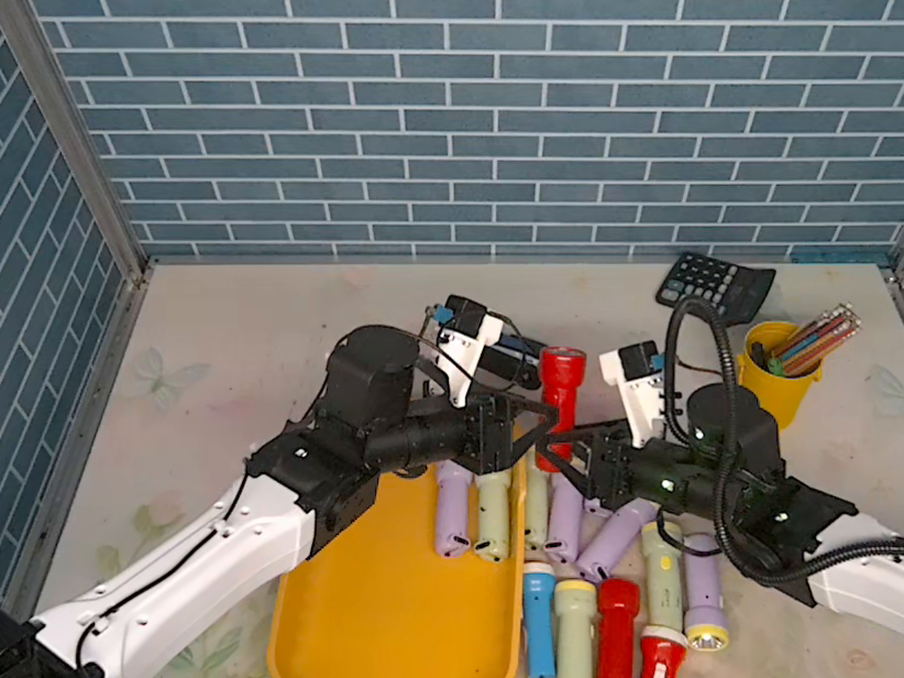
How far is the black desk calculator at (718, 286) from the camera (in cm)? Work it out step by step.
True size ≈ 14.3 cm
Edges: (672, 268), (763, 305)
Size in the image = √((763 - 672)² + (305 - 268)²) = 98 px
Focal length ≈ 810 px
Depth = focal length · true size / size in the image = 810 · 14.3 / 98 = 118.2 cm
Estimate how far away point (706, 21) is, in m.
0.983
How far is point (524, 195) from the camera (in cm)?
119.6
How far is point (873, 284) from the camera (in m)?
1.242
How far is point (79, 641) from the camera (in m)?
0.440
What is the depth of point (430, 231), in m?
1.251
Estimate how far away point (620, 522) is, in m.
0.935
